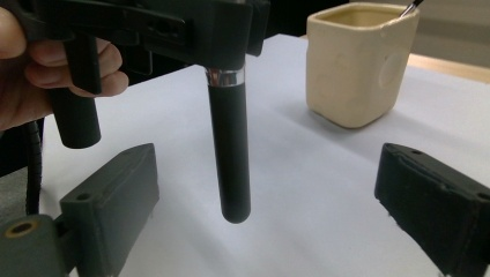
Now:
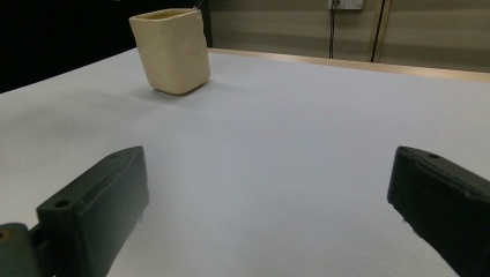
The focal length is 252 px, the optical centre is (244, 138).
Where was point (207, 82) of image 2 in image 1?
[388, 113]
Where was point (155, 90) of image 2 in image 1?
[312, 111]
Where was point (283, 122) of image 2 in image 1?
out of view
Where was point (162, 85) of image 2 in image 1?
[326, 111]
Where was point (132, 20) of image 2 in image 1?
[313, 21]
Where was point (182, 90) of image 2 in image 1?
[354, 124]
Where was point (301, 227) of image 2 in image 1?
out of view
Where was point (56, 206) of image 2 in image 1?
on the gripper
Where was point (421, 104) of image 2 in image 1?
out of view
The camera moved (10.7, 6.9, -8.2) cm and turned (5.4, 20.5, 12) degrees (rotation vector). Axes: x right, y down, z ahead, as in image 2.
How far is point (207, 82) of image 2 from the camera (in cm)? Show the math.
Match in image 1: (388, 113)
Lens distortion: small
With the camera's turn undone = (388, 113) rotated by (-5.4, -20.5, -12) degrees = (280, 121)
Disparity in x = 280 − 207 = 73 px
Pixels from centre = 280 − 244 = 36 px
Depth = (focal length × move right − pixels from centre × move ahead) ÷ disparity = (252 × 10.7 − 36 × (-8.2)) ÷ 73 = (2696.4 − (-295.2)) ÷ 73 = 2991.6 ÷ 73 = 41.0 cm
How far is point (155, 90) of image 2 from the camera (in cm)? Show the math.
Match in image 1: (312, 111)
Lens distortion: small
With the camera's turn undone = (312, 111) rotated by (-5.4, -20.5, -12) degrees = (216, 132)
Disparity in x = 216 − 155 = 61 px
Pixels from centre = 216 − 244 = -28 px
Depth = (focal length × move right − pixels from centre × move ahead) ÷ disparity = (252 × 10.7 − (-28) × (-8.2)) ÷ 61 = (2696.4 − 229.6) ÷ 61 = 2466.8 ÷ 61 = 40.4 cm
